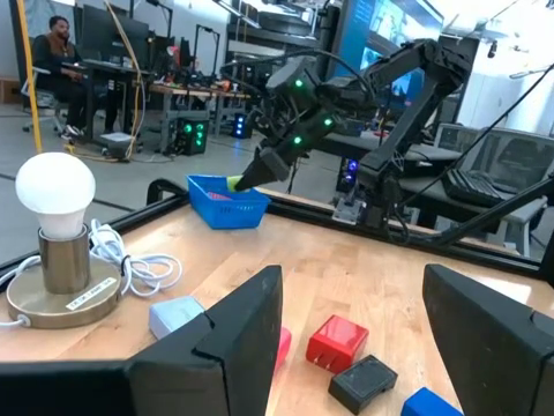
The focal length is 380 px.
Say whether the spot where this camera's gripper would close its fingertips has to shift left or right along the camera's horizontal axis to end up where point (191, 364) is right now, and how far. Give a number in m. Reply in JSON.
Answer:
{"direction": "left", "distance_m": 0.034}

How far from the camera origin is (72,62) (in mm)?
3765

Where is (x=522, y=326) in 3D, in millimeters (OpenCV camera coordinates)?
(44, 22, 63)

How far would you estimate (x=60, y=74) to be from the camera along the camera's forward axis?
3787 mm

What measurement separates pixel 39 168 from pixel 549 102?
4992 millimetres

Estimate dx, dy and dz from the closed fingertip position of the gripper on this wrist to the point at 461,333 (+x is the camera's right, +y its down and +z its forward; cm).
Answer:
(2.0, 0.8, -2.8)

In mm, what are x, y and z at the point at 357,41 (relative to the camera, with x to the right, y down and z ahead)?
(246, -509, 1122)

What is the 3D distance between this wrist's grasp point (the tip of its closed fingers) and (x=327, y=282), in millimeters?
441

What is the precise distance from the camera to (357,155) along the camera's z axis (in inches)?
46.95

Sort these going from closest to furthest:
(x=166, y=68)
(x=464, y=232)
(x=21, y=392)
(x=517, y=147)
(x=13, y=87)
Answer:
(x=21, y=392), (x=464, y=232), (x=517, y=147), (x=166, y=68), (x=13, y=87)

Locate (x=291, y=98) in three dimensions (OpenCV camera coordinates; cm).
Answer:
(2.4, -17.1, 58.8)

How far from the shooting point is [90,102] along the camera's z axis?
3670 mm

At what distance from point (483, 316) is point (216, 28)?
5380mm

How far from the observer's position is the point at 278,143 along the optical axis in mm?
626

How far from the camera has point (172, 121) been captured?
13.579 ft

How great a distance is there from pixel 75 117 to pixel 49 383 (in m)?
4.413

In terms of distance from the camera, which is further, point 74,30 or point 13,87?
point 13,87

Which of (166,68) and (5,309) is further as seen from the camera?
(166,68)

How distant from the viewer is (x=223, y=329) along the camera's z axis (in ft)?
0.225

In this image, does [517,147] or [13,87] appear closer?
[517,147]

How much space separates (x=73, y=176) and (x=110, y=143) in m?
3.595

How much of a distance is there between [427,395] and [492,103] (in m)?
5.064

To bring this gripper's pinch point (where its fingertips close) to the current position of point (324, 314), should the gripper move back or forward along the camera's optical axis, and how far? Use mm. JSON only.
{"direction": "forward", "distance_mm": 347}

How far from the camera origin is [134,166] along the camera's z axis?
3735 millimetres

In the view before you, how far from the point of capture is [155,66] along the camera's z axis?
3937mm

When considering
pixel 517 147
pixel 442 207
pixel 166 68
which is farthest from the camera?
pixel 166 68

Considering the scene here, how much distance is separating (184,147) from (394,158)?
3879 millimetres
